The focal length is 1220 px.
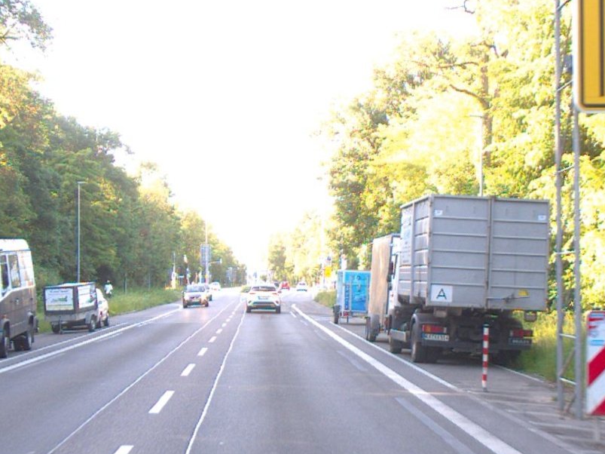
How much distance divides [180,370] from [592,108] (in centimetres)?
981

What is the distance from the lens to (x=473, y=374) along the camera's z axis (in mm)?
21577

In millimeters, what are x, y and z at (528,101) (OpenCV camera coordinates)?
(7609, -4021, 41218)

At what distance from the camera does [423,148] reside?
74.8 m

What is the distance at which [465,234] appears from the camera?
23.3m

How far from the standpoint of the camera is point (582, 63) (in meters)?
14.4

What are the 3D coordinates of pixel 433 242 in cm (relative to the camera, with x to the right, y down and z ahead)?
(251, 29, 2328)

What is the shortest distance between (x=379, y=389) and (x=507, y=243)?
6.59 meters

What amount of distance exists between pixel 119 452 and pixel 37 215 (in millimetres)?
65639

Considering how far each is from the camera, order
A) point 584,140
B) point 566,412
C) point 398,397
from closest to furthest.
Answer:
point 566,412 < point 398,397 < point 584,140

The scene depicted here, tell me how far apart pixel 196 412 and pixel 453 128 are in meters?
61.0

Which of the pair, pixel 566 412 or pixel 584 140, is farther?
pixel 584 140

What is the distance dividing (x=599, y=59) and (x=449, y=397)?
4974 millimetres

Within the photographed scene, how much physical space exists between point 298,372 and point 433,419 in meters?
7.07

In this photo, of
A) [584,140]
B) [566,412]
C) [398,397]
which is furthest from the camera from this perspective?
[584,140]

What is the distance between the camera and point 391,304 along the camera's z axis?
3245cm

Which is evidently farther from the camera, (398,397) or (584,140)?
(584,140)

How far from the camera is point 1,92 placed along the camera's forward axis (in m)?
55.5

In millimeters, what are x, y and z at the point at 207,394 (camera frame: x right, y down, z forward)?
(-1320, 2215, 16834)

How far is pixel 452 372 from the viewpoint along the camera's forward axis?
69.7 ft

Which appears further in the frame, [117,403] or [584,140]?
[584,140]

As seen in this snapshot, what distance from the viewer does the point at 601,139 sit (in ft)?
124

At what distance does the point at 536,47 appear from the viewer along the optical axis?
39.1m
